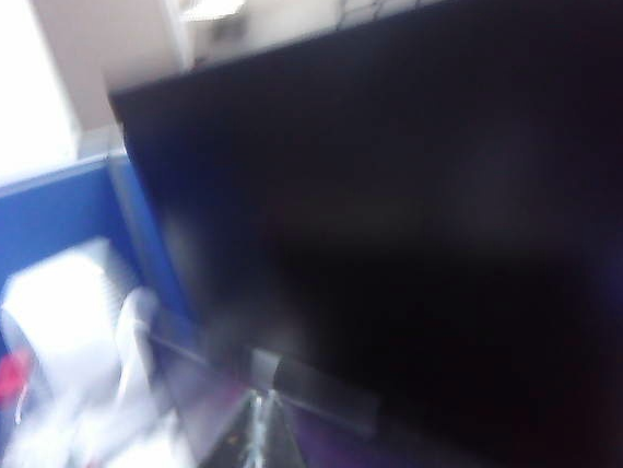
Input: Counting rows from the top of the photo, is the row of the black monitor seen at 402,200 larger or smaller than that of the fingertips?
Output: smaller
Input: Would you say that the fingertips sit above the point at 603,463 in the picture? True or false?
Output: true
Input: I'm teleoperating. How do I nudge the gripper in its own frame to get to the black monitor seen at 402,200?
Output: right by 6.9 centimeters, down by 9.4 centimeters, forward by 23.1 centimeters
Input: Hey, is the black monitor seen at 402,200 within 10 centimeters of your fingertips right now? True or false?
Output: false
